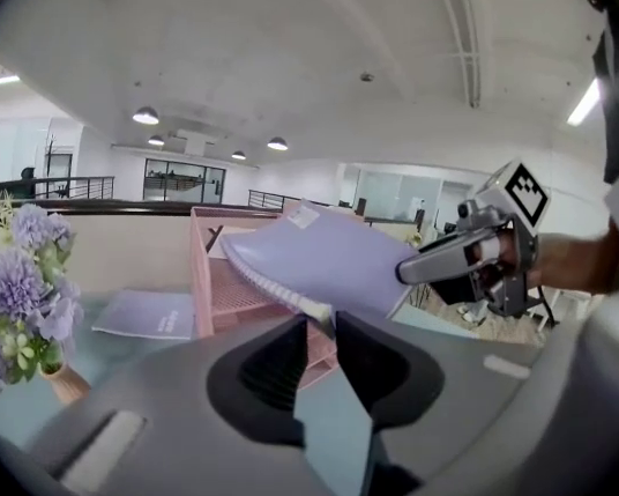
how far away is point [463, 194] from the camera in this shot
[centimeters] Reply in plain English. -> From the viewpoint of this photo, point [463, 194] is 367.7 centimeters away.
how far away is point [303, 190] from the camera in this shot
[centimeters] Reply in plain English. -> From the viewpoint of this photo, point [303, 190] is 535.6 centimeters away.
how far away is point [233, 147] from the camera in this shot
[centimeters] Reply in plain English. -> From the viewpoint of this photo, point [233, 147] is 572.4 centimeters away.
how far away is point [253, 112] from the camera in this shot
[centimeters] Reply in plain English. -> From the viewpoint of this photo, point [253, 112] is 399.6 centimeters away.
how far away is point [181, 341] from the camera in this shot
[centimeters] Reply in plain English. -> From the viewpoint of this photo, point [181, 341] is 32.2 centimeters away.
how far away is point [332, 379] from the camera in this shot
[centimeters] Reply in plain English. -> From the viewpoint of this photo, point [332, 379] is 31.5 centimeters away.
